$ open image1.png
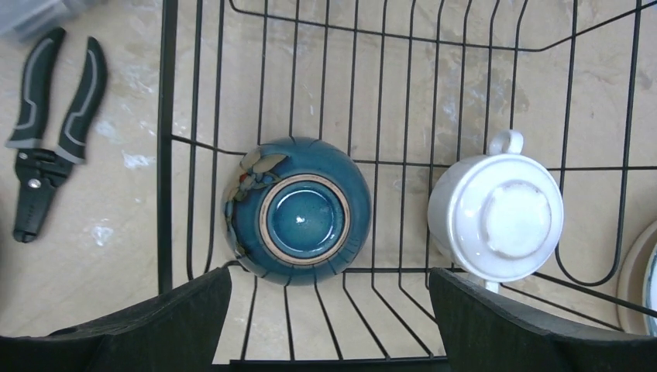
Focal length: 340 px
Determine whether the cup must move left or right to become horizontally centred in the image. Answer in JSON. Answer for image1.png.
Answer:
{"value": "left"}
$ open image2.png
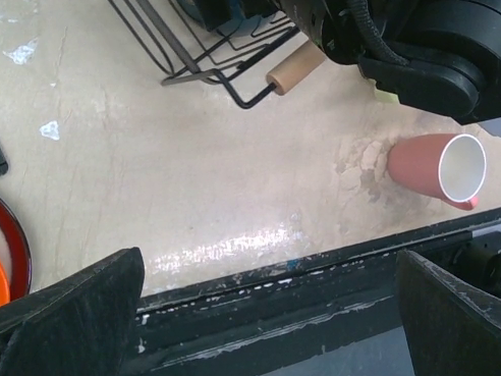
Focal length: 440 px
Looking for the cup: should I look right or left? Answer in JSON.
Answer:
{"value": "right"}
